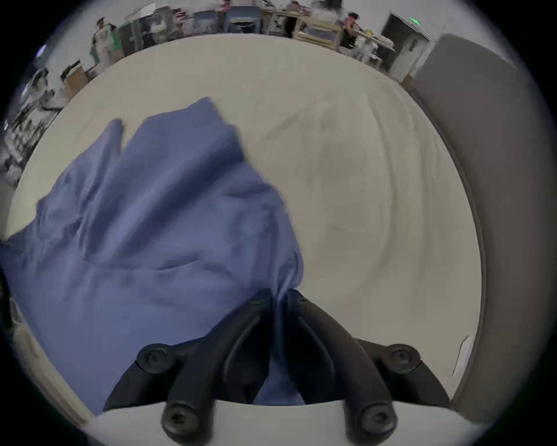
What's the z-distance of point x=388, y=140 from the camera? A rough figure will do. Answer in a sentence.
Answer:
It's about 18 cm away.
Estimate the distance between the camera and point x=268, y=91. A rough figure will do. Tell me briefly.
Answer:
Around 17 cm.
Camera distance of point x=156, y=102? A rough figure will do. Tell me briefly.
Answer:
14 cm.
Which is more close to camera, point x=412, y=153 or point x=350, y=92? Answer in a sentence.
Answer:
Point x=412, y=153 sits closer.
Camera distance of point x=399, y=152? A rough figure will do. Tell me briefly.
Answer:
Roughly 18 cm from the viewpoint.
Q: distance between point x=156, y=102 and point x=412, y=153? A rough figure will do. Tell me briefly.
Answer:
Somewhere around 38 cm.
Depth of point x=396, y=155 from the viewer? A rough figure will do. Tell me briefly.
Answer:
18 cm.
